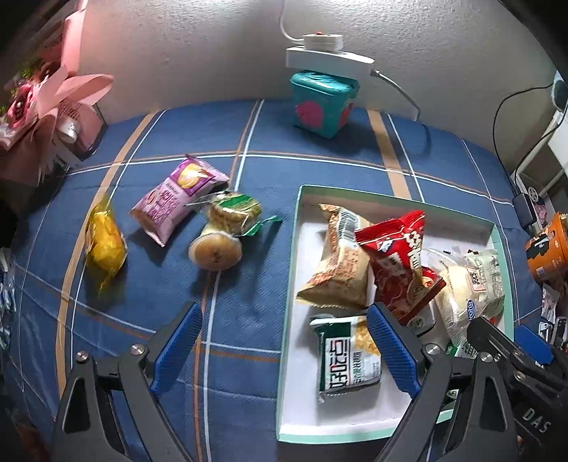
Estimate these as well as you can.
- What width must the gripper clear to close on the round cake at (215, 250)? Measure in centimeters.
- 4.9 centimeters
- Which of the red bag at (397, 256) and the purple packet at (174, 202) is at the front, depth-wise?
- the red bag
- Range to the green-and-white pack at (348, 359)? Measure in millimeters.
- 146 millimeters
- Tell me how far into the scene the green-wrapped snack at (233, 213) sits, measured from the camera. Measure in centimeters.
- 18.5 centimeters
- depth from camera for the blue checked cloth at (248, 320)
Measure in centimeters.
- 18.6 centimeters
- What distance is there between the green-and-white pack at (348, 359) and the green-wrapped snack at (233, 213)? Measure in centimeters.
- 15.4 centimeters
